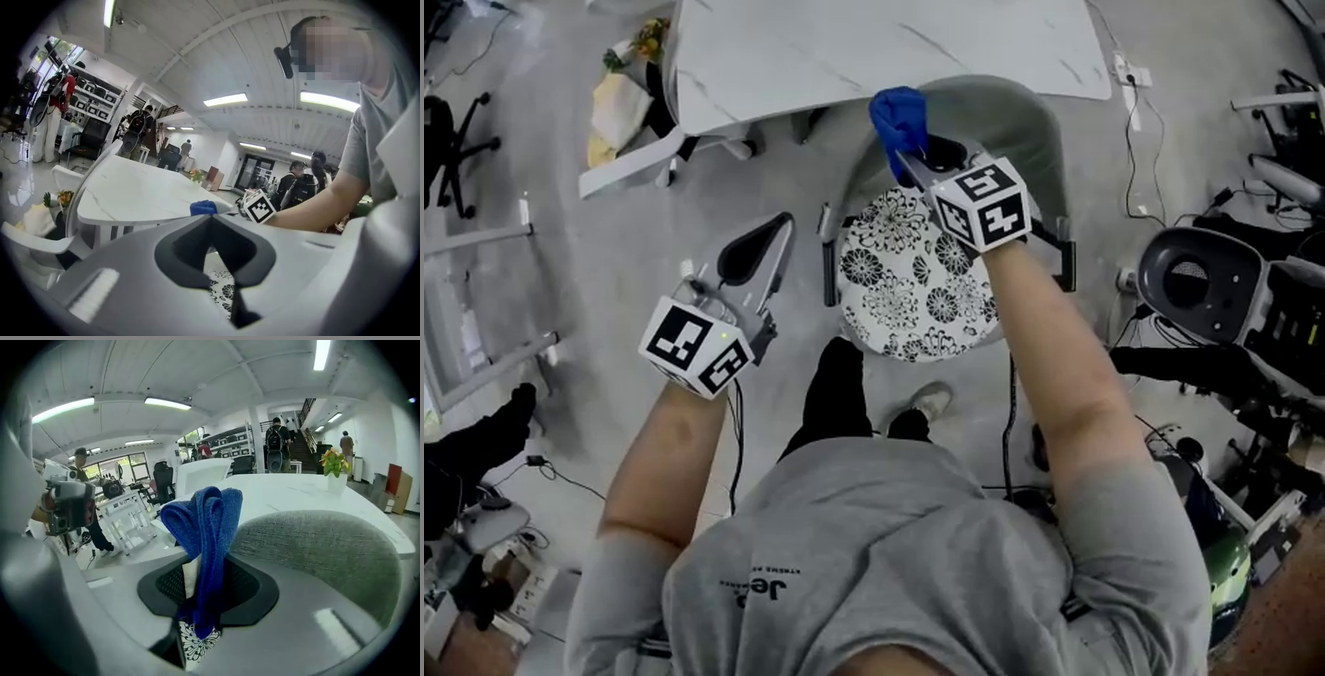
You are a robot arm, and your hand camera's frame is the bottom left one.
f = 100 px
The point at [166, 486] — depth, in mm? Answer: 1779 millimetres
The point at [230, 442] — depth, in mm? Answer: 2652 millimetres
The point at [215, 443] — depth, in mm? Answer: 3063 millimetres
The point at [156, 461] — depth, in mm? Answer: 5364 millimetres
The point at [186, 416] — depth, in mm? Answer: 2869 millimetres
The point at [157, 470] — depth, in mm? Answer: 1603 millimetres
